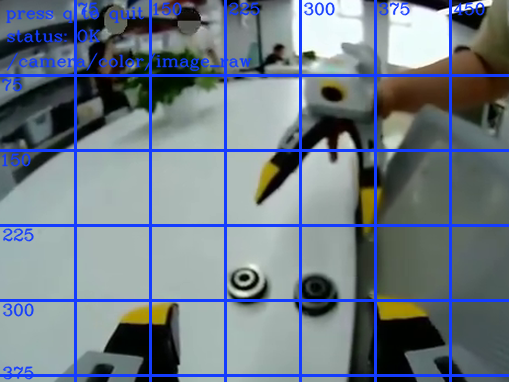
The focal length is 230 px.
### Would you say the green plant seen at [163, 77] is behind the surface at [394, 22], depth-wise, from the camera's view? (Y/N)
N

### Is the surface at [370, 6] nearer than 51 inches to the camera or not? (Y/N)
N

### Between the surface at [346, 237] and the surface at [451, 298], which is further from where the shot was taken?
The surface at [346, 237]

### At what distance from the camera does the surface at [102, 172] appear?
21.1 inches

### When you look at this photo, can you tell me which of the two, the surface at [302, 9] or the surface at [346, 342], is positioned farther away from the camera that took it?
The surface at [302, 9]

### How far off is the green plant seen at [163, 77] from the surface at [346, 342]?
32.2 inches

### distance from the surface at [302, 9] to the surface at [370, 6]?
55.0 inches

